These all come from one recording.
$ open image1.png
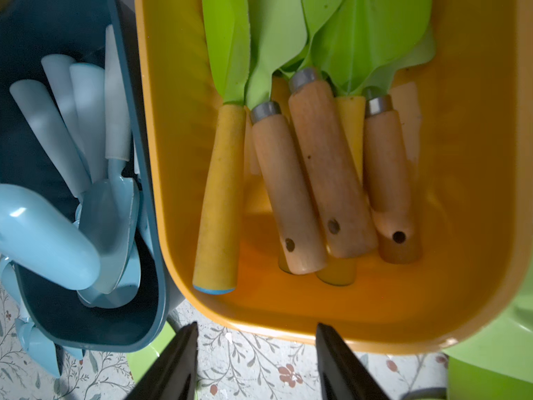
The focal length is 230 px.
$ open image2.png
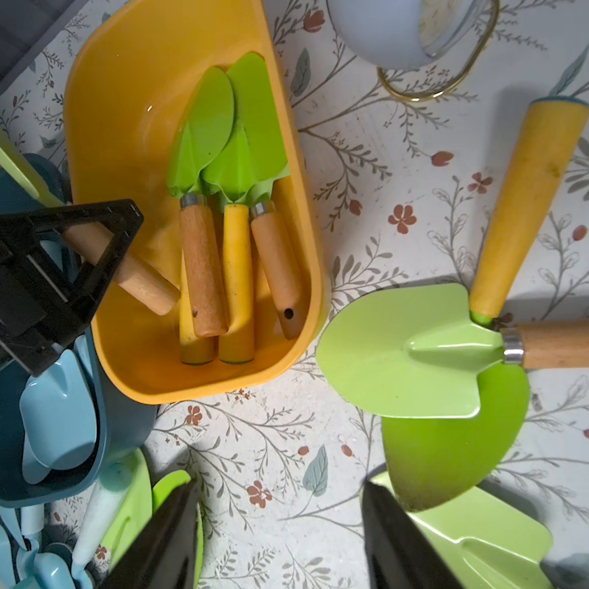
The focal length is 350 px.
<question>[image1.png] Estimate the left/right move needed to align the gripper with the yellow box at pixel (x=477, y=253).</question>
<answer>8.9 cm right.</answer>
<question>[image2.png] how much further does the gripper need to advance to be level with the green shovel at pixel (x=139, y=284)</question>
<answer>About 14.7 cm along the axis.</answer>
